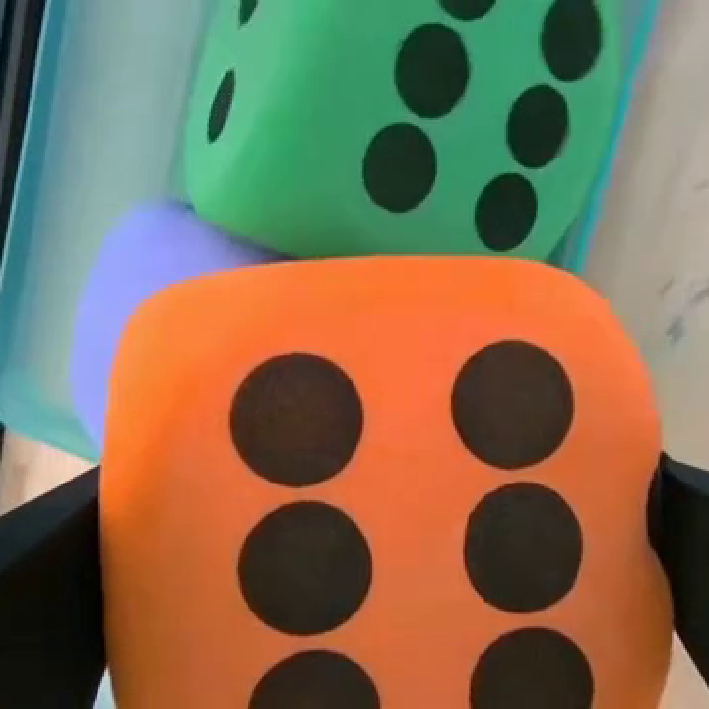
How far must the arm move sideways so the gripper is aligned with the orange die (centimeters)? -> left: 0.3 centimeters
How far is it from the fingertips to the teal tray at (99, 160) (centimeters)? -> 23.1 centimeters
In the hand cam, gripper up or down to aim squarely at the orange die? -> up
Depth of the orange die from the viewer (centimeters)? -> 8.5 centimeters
